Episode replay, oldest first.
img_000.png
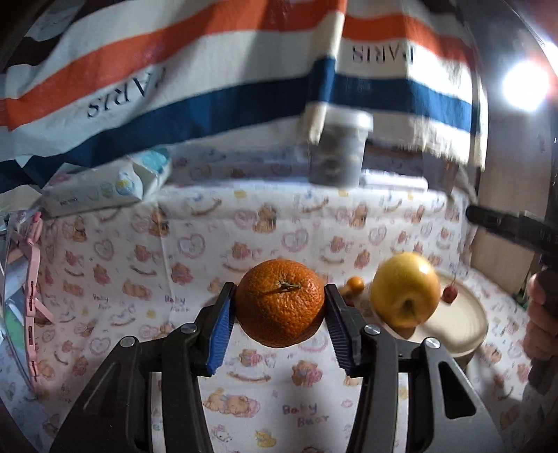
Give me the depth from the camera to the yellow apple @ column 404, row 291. roughly 19.5 cm
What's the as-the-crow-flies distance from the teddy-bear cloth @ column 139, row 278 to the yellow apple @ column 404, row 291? roughly 32.9 cm
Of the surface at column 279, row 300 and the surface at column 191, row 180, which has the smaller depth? the surface at column 279, row 300
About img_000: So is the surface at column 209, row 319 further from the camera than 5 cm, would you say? yes
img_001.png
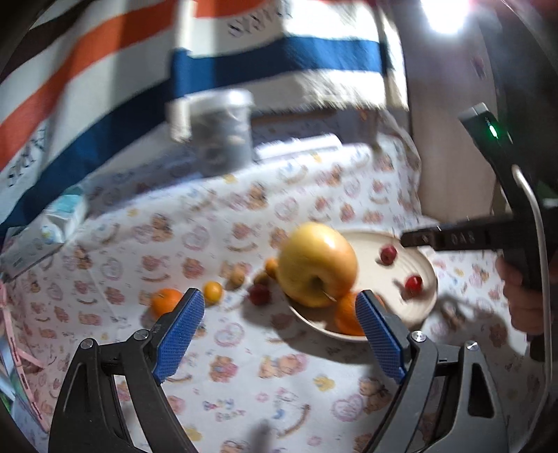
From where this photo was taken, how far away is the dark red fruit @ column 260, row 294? roughly 25.6 cm
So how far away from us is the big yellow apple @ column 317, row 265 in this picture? roughly 19.7 cm
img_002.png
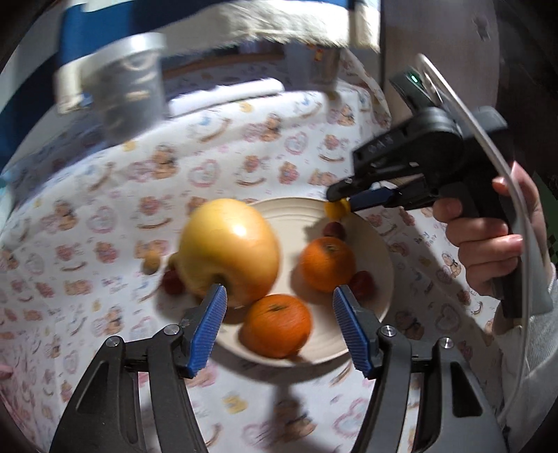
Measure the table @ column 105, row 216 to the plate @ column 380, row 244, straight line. roughly 30.0 cm
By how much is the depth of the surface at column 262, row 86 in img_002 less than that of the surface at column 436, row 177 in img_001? 13.3 cm
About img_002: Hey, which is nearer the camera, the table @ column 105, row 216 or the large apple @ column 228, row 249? the large apple
